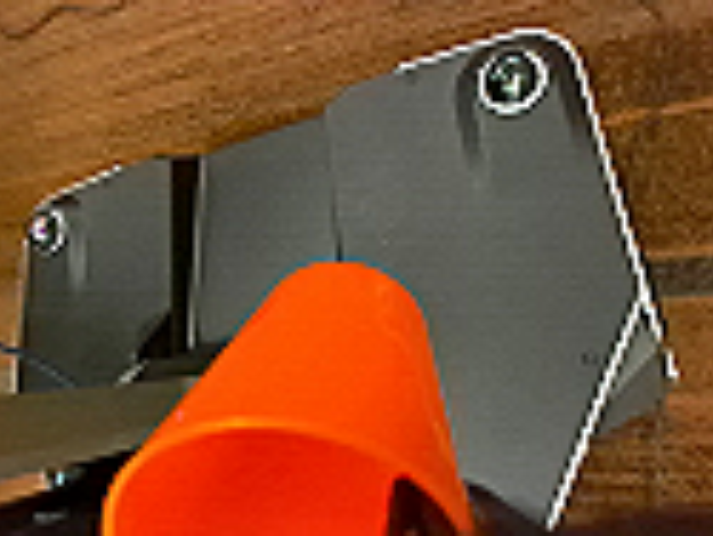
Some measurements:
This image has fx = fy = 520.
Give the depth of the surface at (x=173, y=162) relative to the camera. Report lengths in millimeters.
579 millimeters.
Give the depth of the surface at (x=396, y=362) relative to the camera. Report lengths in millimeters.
129 millimeters.
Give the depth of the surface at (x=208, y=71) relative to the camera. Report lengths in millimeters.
780 millimeters.
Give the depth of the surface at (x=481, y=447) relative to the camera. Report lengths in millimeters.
380 millimeters.
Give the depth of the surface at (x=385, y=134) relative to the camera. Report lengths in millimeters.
470 millimeters.
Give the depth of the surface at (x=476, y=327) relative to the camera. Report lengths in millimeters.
402 millimeters.
